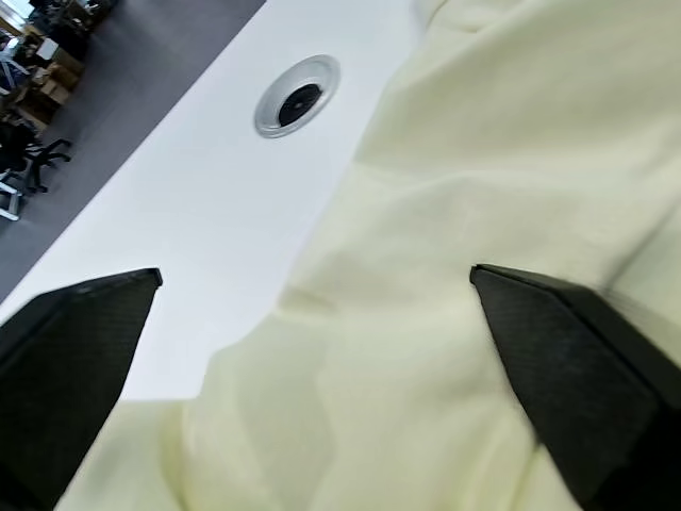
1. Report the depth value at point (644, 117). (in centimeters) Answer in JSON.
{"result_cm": 10.0}
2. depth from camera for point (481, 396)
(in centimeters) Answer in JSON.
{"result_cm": 8.7}
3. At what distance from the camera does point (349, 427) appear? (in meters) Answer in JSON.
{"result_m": 0.098}
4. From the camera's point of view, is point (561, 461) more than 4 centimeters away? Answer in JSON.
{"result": true}
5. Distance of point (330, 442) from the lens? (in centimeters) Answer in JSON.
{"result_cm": 9.9}
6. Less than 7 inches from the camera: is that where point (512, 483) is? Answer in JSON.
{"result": true}
